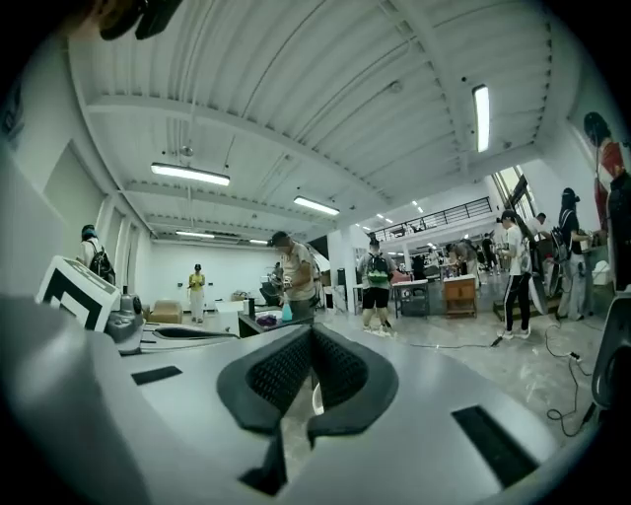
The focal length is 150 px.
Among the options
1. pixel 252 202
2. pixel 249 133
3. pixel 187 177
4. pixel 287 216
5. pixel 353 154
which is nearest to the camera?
pixel 249 133

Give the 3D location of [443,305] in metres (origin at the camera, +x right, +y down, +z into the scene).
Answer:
(2.601, 1.080, 2.348)

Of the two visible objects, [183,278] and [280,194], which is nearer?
[280,194]

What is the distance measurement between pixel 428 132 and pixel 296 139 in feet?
5.962

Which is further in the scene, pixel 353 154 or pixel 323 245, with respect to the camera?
pixel 323 245

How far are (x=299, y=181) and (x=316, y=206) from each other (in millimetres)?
620

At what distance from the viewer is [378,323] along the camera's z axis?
8.988 ft

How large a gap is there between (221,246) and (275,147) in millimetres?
4560

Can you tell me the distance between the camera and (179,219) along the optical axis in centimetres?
330.1

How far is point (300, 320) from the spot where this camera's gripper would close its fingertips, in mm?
1124

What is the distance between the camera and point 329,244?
505.8cm

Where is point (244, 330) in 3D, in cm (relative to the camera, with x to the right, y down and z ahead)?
(-72.0, 81.7, 134.7)

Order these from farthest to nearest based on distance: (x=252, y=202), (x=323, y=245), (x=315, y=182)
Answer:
(x=323, y=245), (x=252, y=202), (x=315, y=182)

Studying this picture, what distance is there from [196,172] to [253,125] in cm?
95.6

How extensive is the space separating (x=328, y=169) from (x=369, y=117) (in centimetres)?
88.4

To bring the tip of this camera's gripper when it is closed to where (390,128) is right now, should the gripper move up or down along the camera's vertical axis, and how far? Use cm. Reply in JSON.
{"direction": "up", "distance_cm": 162.6}

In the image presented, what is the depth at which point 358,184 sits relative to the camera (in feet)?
8.191

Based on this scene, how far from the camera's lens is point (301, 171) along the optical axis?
2.275 m

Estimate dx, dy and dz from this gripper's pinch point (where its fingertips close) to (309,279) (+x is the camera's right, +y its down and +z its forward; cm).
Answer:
(-4.7, 25.4, 150.3)

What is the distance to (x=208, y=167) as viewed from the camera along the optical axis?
1.848m

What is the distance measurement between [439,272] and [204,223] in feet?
22.082

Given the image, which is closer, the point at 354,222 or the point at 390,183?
the point at 390,183

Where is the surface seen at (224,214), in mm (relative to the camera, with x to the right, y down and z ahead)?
(-2349, -974, 3505)

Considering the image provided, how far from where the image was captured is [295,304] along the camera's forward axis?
1604mm

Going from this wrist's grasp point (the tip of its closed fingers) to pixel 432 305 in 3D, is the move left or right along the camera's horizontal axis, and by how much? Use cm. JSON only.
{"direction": "right", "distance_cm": 249.2}

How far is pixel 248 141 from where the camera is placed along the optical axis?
1.575 m

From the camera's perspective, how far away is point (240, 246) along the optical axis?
520.2 cm
